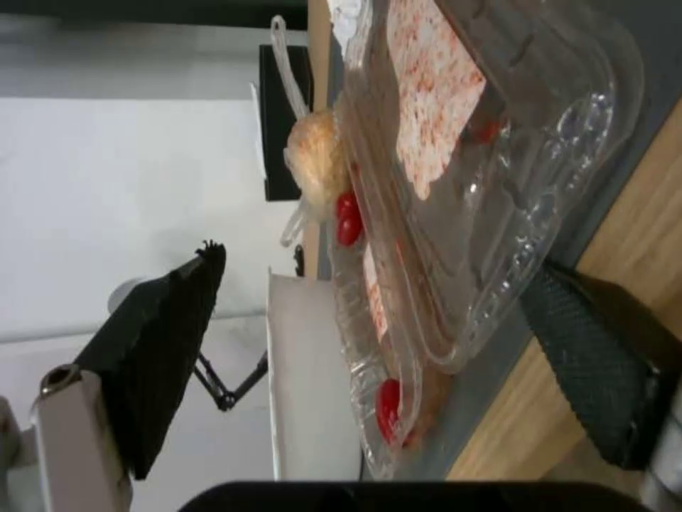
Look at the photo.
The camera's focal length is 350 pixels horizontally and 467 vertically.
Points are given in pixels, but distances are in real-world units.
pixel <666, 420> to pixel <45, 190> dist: 39.6in
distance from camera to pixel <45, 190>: 29.9in
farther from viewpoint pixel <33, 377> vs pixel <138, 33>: pixel <33, 377>
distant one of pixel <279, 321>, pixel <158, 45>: pixel <158, 45>
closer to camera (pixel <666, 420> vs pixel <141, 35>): pixel <666, 420>
